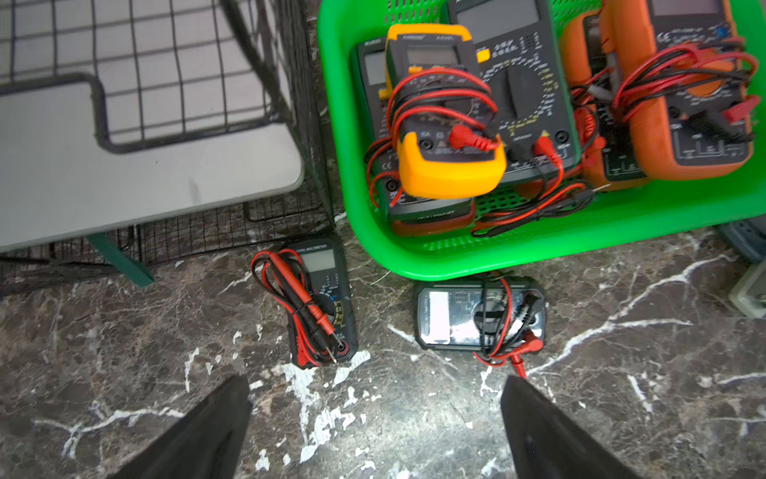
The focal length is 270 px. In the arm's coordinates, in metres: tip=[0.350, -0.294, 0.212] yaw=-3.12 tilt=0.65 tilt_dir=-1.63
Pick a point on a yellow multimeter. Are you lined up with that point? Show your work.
Yellow multimeter: pixel (444, 112)
Where the gripper would land if lowered vertically: (363, 323)
Error right in the image ~ 0.048 m
Error up in the image ~ 0.135 m
Image right, in the arm's axes = (cos(yaw), sin(yaw)) = (cos(-3.12), sin(-3.12)) = (-1.000, -0.022)
Image up, in the arm's axes = (-sin(yaw), cos(yaw)) = (0.022, -1.000)
Move = error right * image right + error up * image up = 0.048 * (-1.000, -0.022) + 0.135 * (0.022, -1.000) = (-0.045, -0.136) m
New position = tip + move = (0.350, -0.294) + (-0.045, -0.136) = (0.305, -0.430) m
Length of the move = sqrt((-0.045)**2 + (-0.136)**2) = 0.143 m
Lined up (within 0.02 m)? 0.143 >= 0.02, so no
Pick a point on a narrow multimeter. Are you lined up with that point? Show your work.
Narrow multimeter: pixel (320, 302)
Where the gripper would land if lowered vertically: (363, 323)
Error right in the image ~ -0.044 m
Error up in the image ~ 0.022 m
Image right, in the arm's axes = (cos(yaw), sin(yaw)) = (cos(-3.12), sin(-3.12)) = (-1.000, -0.022)
Image up, in the arm's axes = (-sin(yaw), cos(yaw)) = (0.022, -1.000)
Move = error right * image right + error up * image up = -0.044 * (-1.000, -0.022) + 0.022 * (0.022, -1.000) = (0.044, -0.021) m
New position = tip + move = (0.350, -0.294) + (0.044, -0.021) = (0.394, -0.315) m
Length of the move = sqrt(0.044**2 + (-0.021)**2) = 0.049 m
Lined up (within 0.02 m)? 0.049 >= 0.02, so no
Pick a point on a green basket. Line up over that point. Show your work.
Green basket: pixel (456, 265)
Where the gripper would land if lowered vertically: (363, 323)
Error right in the image ~ 0.067 m
Error up in the image ~ 0.050 m
Image right, in the arm's axes = (cos(yaw), sin(yaw)) = (cos(-3.12), sin(-3.12)) = (-1.000, -0.022)
Image up, in the arm's axes = (-sin(yaw), cos(yaw)) = (0.022, -1.000)
Move = error right * image right + error up * image up = 0.067 * (-1.000, -0.022) + 0.050 * (0.022, -1.000) = (-0.066, -0.051) m
New position = tip + move = (0.350, -0.294) + (-0.066, -0.051) = (0.284, -0.345) m
Length of the move = sqrt((-0.066)**2 + (-0.051)**2) = 0.083 m
Lined up to begin with (within 0.02 m)? 0.083 >= 0.02, so no
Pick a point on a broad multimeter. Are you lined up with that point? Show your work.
Broad multimeter: pixel (481, 316)
Where the gripper would land if lowered vertically: (363, 323)
Error right in the image ~ 0.108 m
Error up in the image ~ 0.010 m
Image right, in the arm's axes = (cos(yaw), sin(yaw)) = (cos(-3.12), sin(-3.12)) = (-1.000, -0.022)
Image up, in the arm's axes = (-sin(yaw), cos(yaw)) = (0.022, -1.000)
Move = error right * image right + error up * image up = 0.108 * (-1.000, -0.022) + 0.010 * (0.022, -1.000) = (-0.108, -0.012) m
New position = tip + move = (0.350, -0.294) + (-0.108, -0.012) = (0.242, -0.306) m
Length of the move = sqrt((-0.108)**2 + (-0.012)**2) = 0.109 m
Lined up (within 0.02 m)? 0.109 >= 0.02, so no
